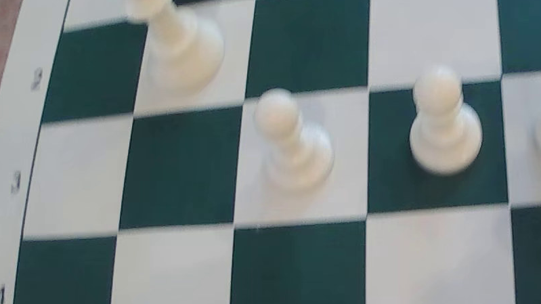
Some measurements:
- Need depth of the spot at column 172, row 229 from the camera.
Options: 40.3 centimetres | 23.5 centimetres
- 23.5 centimetres
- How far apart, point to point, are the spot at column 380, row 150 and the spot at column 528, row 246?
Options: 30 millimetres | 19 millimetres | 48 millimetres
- 48 millimetres
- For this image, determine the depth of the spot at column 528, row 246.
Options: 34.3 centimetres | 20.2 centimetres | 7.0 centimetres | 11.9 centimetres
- 20.2 centimetres
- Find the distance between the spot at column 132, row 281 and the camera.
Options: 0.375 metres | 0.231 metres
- 0.231 metres
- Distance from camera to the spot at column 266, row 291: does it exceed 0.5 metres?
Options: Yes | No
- No
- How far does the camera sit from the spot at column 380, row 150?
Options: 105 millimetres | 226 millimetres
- 226 millimetres
